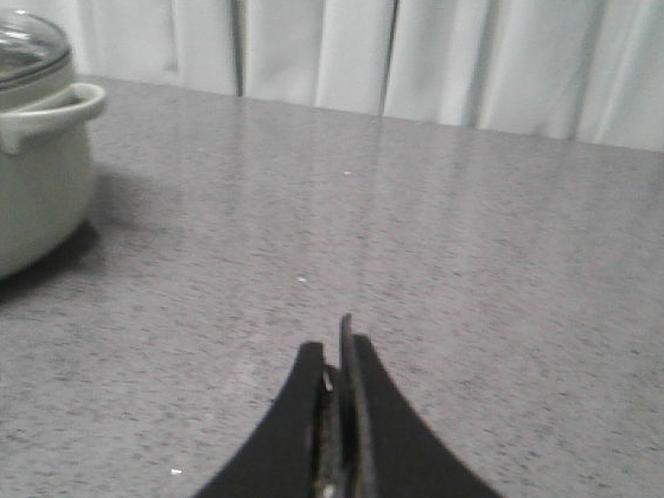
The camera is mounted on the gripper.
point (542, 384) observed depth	35.1 centimetres
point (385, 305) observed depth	40.7 centimetres
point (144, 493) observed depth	27.0 centimetres
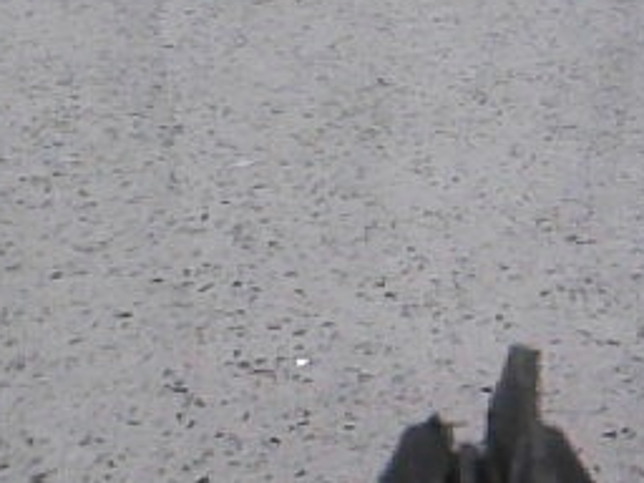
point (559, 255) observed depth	28.0 centimetres
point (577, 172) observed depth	31.6 centimetres
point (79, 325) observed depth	25.4 centimetres
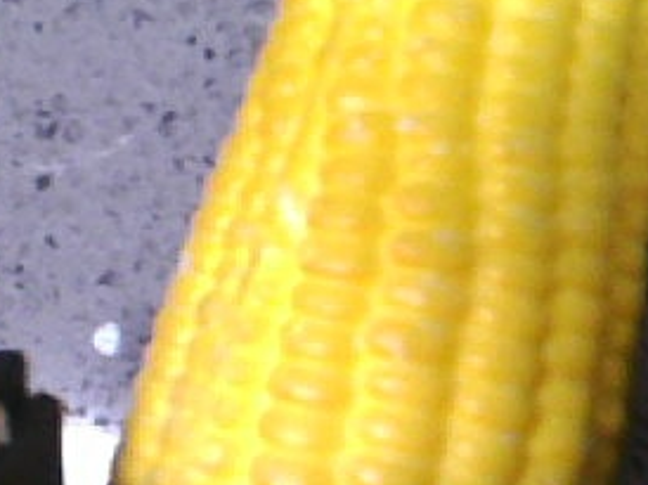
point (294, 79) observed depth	11.8 centimetres
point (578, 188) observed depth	11.2 centimetres
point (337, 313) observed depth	10.8 centimetres
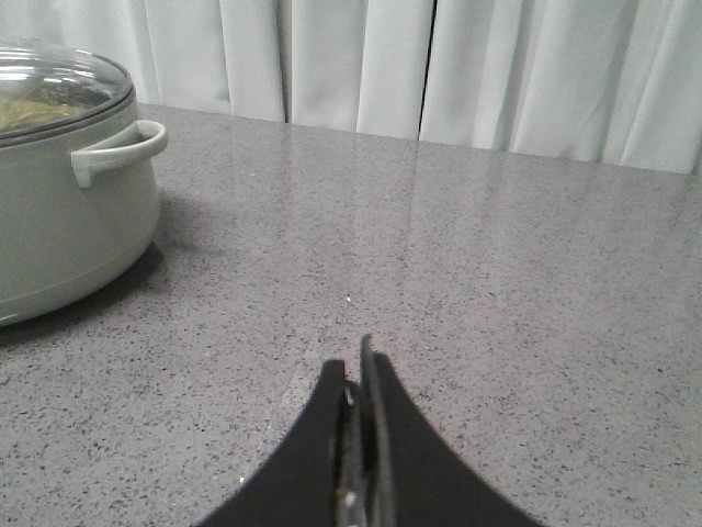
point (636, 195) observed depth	64.2 centimetres
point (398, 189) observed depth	62.4 centimetres
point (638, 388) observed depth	36.0 centimetres
